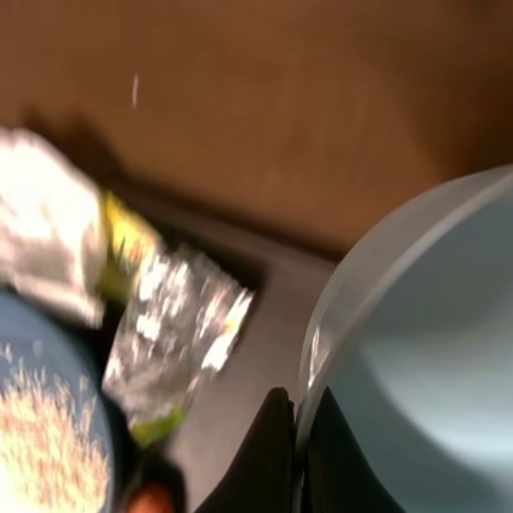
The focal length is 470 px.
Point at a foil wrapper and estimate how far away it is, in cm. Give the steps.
Position in the image: (185, 313)
Endpoints: (131, 430), (210, 260)
Size in the image = sqrt((210 - 131)^2 + (430 - 260)^2) = 187 px
Physical size ≈ 9.9 cm
Depth = focal length * physical size / size in the image = 470 * 9.9 / 187 = 24.9 cm
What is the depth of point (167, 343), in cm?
26.2
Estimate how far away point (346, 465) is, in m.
0.062
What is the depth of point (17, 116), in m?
0.298
